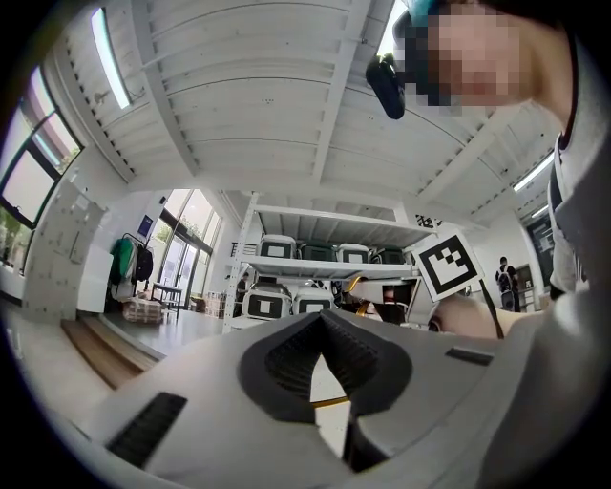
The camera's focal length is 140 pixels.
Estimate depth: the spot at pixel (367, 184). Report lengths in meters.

2.095 meters, roughly.

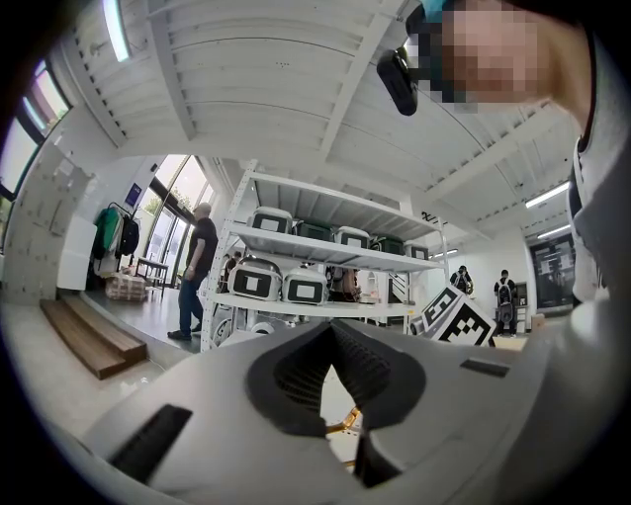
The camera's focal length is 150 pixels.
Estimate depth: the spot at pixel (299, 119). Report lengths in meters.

1.315 meters, roughly.

